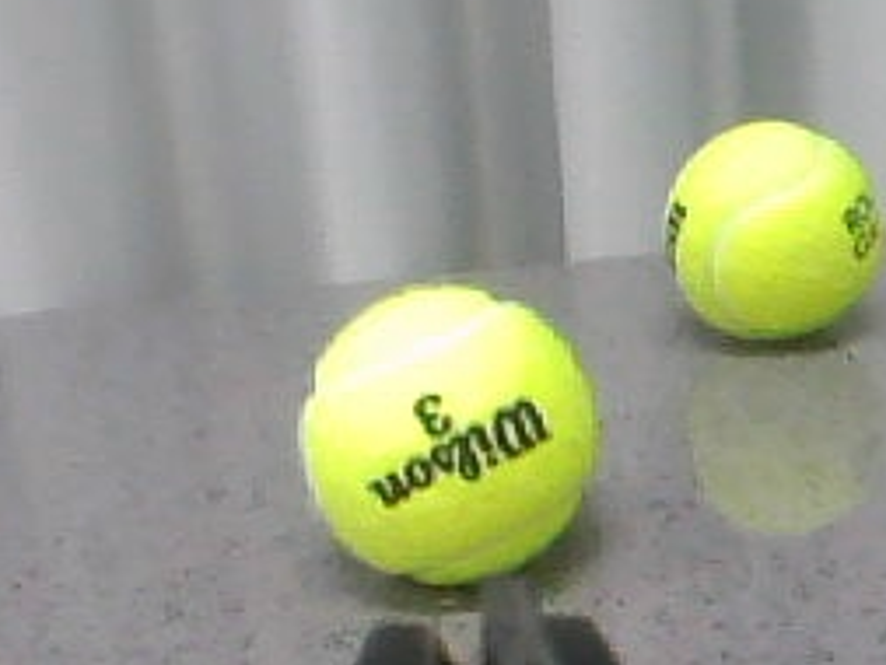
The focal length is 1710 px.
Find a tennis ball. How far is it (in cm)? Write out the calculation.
Position in the image: (450, 428)
Edges: (450, 285), (450, 582)
Size in pixels = 582 - 285 = 297 px
Real size ≈ 6.8 cm
Distance = focal length * real size / size in pixels = 1710 * 6.8 / 297 = 39.2 cm
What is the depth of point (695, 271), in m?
0.54
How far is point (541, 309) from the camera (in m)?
0.62
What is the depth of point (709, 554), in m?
0.40
